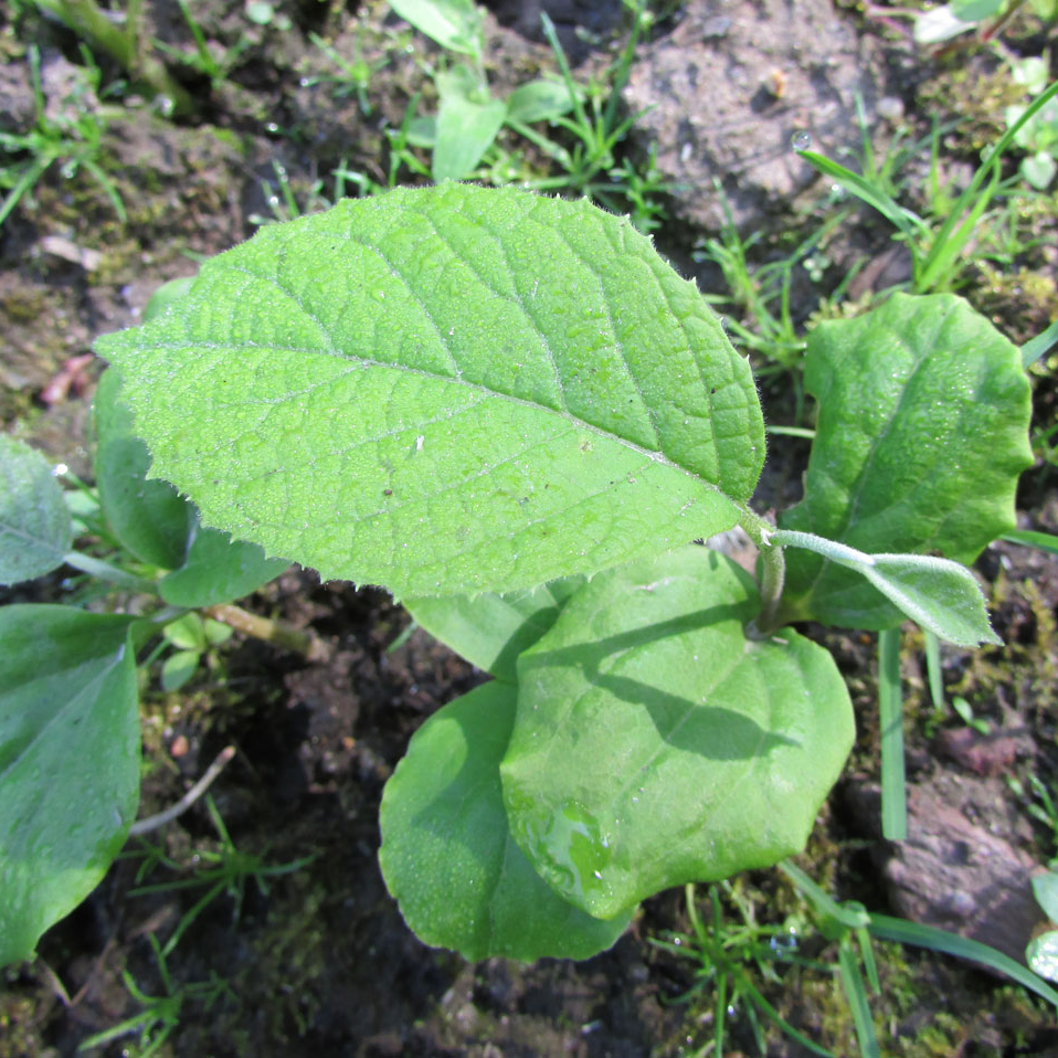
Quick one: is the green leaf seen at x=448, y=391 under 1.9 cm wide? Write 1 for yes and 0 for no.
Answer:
0
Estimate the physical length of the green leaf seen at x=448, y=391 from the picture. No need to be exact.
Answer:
6 cm
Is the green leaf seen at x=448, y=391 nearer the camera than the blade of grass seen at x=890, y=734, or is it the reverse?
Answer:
the green leaf
